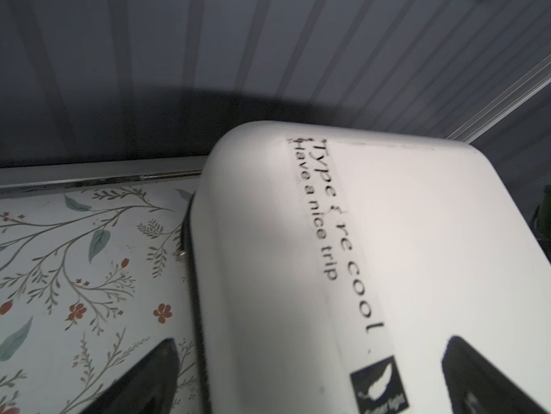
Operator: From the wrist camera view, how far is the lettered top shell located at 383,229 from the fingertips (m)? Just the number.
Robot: 0.09
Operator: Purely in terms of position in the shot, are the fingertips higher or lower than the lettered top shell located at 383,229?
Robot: lower
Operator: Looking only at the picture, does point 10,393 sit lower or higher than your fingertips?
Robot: lower
